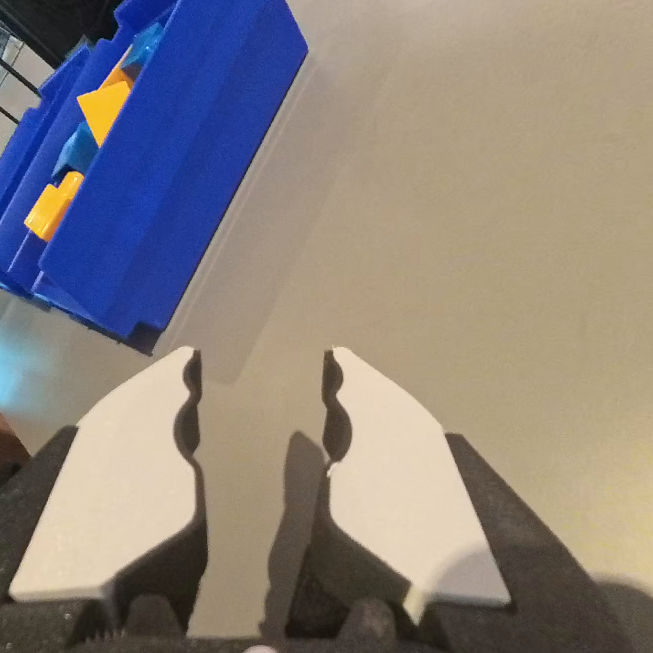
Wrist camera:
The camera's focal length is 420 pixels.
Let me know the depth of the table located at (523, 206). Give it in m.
roughly 0.202m

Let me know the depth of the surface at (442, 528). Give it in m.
roughly 0.071m

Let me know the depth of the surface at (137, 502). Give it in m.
roughly 0.067m

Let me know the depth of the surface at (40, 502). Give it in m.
roughly 0.063m

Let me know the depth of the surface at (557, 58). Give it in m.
roughly 0.232m

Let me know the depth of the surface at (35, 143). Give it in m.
roughly 0.540m

